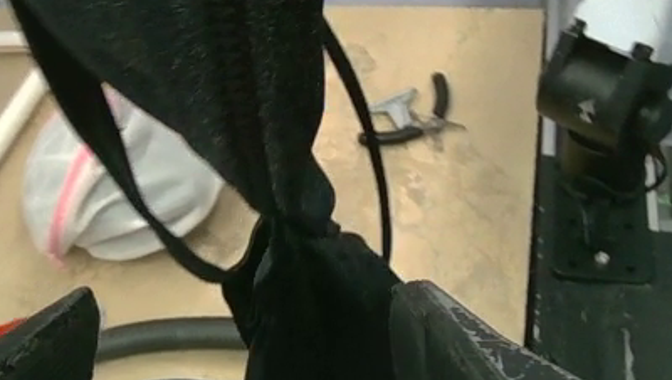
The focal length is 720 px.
<question>How far away does pixel (666,229) sit from the point where this was shot? Reply in plain English.</question>
<answer>22.3 inches, roughly.</answer>
<question>How far is pixel (669,321) from me, looking through this camera? Reply in plain English.</question>
<answer>Somewhere near 20.3 inches.</answer>
<question>How far back from the lens is pixel (296,165)? Reply in plain English.</question>
<answer>Somewhere near 4.7 inches.</answer>
<question>What's the depth to pixel (24,69)? Reply in plain English.</question>
<answer>32.8 inches or so.</answer>
<question>How far off is pixel (592,229) from whoever took this picture? Reply in plain English.</question>
<answer>The depth is 22.5 inches.</answer>
<question>Measured from the camera, is pixel (506,216) farther than pixel (457,369)? Answer yes or no.</question>
<answer>Yes.</answer>
<question>distance from pixel (24,69) to pixel (296,165)? Reply in plain English.</question>
<answer>Close to 32.0 inches.</answer>
